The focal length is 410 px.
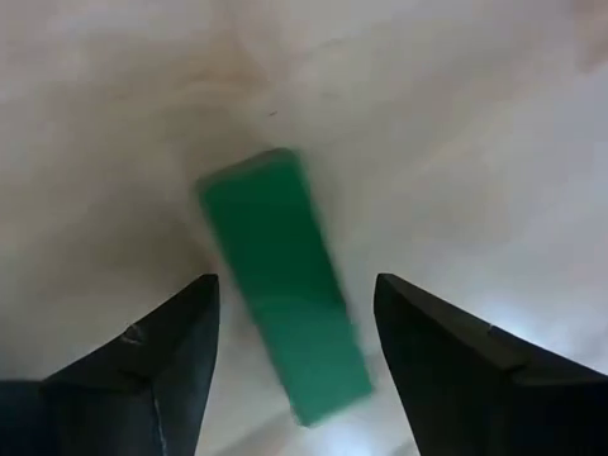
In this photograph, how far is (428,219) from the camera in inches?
4.96

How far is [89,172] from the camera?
8.9cm

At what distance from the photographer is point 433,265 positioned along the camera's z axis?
0.430 feet

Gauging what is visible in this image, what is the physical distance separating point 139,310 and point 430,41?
0.338ft

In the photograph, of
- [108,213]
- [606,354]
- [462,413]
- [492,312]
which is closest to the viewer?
[462,413]

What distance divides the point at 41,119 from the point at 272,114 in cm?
5.2

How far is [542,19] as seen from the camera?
0.399ft

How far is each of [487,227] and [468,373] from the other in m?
0.075

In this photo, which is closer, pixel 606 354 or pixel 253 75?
pixel 253 75

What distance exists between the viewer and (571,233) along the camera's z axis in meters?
0.149

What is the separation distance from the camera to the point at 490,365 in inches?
2.56

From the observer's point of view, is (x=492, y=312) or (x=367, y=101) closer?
(x=367, y=101)

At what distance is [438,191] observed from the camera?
0.125 metres

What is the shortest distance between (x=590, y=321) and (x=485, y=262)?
6.1 centimetres

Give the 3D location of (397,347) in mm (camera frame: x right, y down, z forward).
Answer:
(21, 27, 95)

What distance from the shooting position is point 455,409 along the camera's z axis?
0.074 meters

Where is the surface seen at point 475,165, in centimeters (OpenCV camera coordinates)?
(5.1, -1.9, 12.7)

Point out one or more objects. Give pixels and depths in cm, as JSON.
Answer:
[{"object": "green bar block", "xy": [283, 280], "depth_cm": 10.6}]
